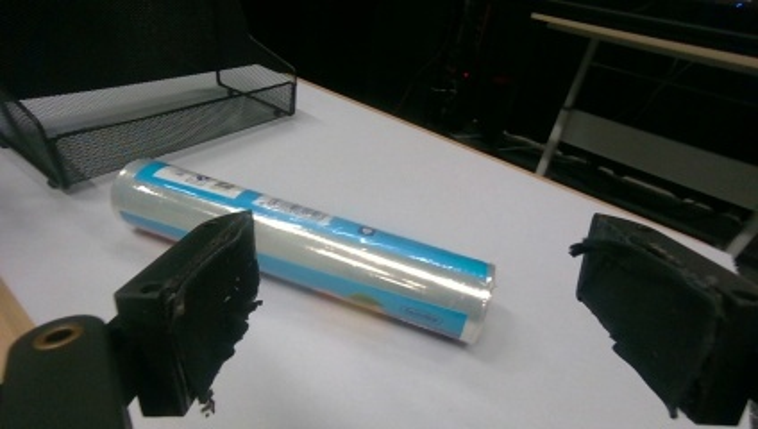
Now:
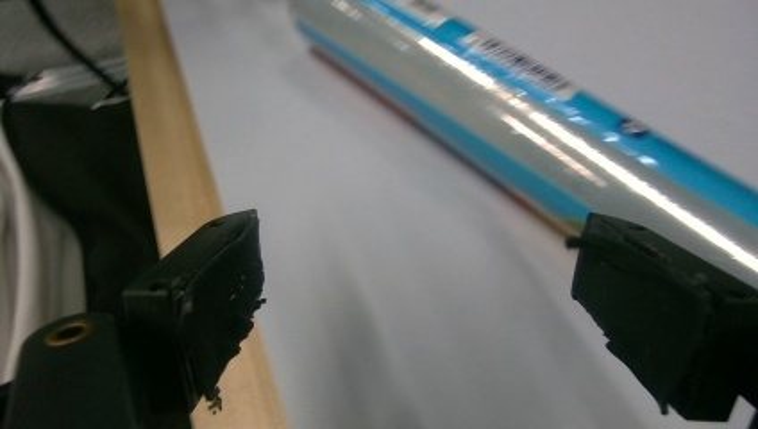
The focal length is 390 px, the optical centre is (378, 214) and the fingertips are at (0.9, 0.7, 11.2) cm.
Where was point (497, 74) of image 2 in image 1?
[283, 218]
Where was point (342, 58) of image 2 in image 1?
[167, 230]
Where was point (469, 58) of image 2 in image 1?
[261, 212]
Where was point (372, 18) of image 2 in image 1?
[187, 199]
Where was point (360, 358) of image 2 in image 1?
out of view
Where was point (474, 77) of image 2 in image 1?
[268, 223]
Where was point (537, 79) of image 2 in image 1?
[307, 216]
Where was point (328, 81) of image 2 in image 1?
[156, 250]
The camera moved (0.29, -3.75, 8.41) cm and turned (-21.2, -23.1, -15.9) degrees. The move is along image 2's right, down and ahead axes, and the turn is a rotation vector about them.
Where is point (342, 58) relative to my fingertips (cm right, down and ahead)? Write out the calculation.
In image 1: (167, 230)
Lens distortion: small, but the parallax is too slight for a reliable depth
Depth ≈ 24.0 cm
Right of the camera = (x − centre x) × depth / focal length = (342 − 378) × 24.0 / 390 = -2.2 cm
Down from the camera = (y − centre y) × depth / focal length = (58 − 214) × 24.0 / 390 = -9.6 cm
From the fingertips = (right, down, depth) − fingertips = (-2.2, -9.6, 24.0) − (0.9, 0.7, 11.2) = (-3.1, -10.3, 12.8) cm
Between the fingers? no
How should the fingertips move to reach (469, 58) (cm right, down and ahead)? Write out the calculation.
In image 1: (261, 212)
Lens distortion: small
Without the rotation = (261, 212) rotated by (21.2, 23.1, 15.9) degrees = (445, 51)
Disparity in x = 445 − 469 = -24 px
Pixels from centre = 445 − 378 = 67 px
Depth = (focal length × move right − pixels from centre × move ahead) / disparity = (390 × 0.29 − 67 × 8.41) / (-24) = (113.1 − 563.47) / (-24) = -450.37 / (-24) = 18.8 cm
Right of the camera = (x − centre x) × depth / focal length = (469 − 378) × 18.8 / 390 = 4.4 cm
Down from the camera = (y − centre y) × depth / focal length = (58 − 214) × 18.8 / 390 = -7.5 cm
From the fingertips = (right, down, depth) − fingertips = (4.4, -7.5, 18.8) − (0.9, 0.7, 11.2) = (3.5, -8.2, 7.6) cm
Between the fingers? no
